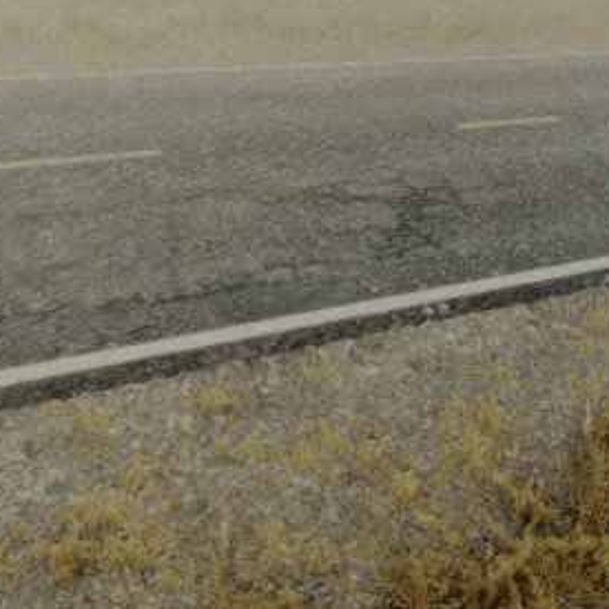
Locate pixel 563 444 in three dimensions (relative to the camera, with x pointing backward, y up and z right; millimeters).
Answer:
(-5307, -1070, 2003)

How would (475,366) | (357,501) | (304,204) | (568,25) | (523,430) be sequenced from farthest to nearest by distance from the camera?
(568,25)
(304,204)
(475,366)
(523,430)
(357,501)

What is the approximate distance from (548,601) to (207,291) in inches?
153

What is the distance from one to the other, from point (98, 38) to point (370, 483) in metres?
11.3

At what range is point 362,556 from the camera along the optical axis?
15.2 feet

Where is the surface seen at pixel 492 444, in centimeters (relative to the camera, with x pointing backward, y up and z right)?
(-534, -105, 145)

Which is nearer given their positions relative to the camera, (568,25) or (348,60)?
(348,60)

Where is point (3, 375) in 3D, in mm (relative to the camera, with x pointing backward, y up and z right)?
(-5877, -496, -2194)

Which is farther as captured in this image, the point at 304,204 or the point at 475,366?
the point at 304,204

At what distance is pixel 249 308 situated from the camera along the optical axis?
256 inches

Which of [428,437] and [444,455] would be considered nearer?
[444,455]

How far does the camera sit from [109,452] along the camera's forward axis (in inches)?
207

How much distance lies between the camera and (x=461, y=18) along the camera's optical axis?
15228 millimetres

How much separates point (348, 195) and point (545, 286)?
8.31 feet

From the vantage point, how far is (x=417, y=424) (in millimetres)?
5534

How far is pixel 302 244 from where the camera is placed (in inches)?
288

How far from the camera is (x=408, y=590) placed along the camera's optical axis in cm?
416

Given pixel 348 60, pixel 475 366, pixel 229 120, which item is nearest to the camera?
pixel 475 366

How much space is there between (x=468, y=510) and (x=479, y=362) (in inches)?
62.4

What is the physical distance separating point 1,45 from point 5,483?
10.3m

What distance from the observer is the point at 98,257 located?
709 cm

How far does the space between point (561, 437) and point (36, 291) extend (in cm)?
462

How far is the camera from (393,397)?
5.78 metres
